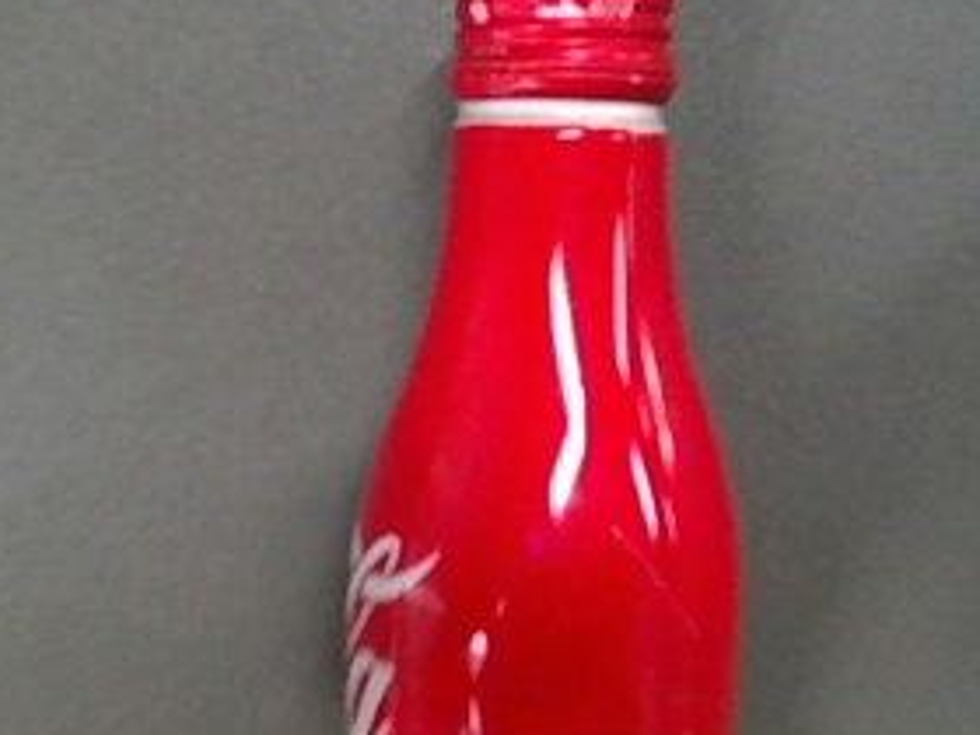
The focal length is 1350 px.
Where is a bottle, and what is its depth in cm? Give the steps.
Location: (544, 593)
Opposite edges: (348, 598), (736, 598)
Apparent size = 736 - 348 = 388 px
Physical size ~ 5.0 cm
Depth = focal length * physical size / apparent size = 1350 * 5.0 / 388 = 17.4 cm
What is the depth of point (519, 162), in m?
0.163
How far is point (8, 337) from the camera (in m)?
0.197
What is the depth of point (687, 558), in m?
0.167
